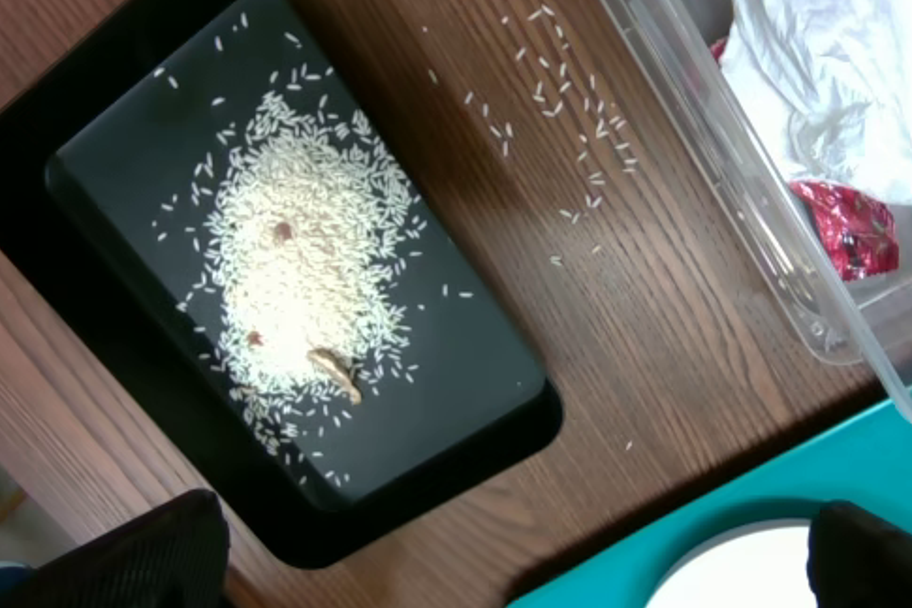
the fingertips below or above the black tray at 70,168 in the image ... below
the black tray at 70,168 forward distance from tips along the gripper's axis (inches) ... 9.6
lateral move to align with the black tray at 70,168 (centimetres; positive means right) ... -23.6
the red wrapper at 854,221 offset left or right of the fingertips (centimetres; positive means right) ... 15.5
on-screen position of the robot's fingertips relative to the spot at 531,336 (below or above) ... below
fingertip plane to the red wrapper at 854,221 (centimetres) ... 20.1
